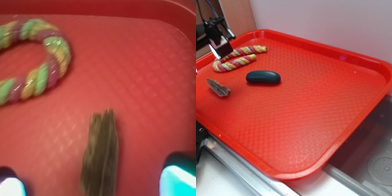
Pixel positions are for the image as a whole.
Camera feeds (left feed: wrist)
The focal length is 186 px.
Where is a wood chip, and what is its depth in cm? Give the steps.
Position in the image: (100, 169)
Edge pixels: (82, 159), (117, 164)
Size in pixels = √((117 - 82)² + (164 - 159)²) = 35 px
Real size ≈ 2.4 cm
Depth = focal length · real size / size in pixels = 186 · 2.4 / 35 = 12.8 cm
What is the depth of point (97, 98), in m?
0.147
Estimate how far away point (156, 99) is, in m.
0.141
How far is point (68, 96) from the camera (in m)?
0.151
